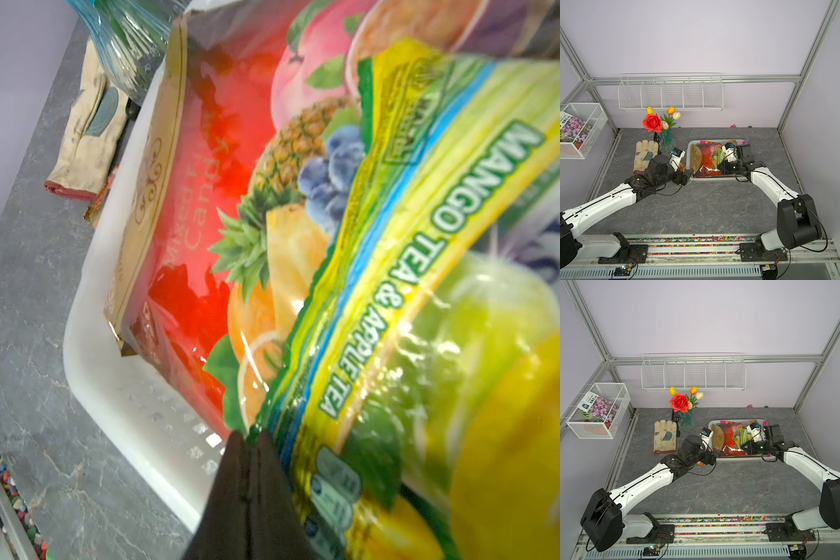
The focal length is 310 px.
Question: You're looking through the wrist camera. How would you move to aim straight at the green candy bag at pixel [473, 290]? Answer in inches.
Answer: Right by 1.7in, up by 2.3in

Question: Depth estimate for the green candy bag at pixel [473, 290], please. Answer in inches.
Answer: Approx. 2.3in

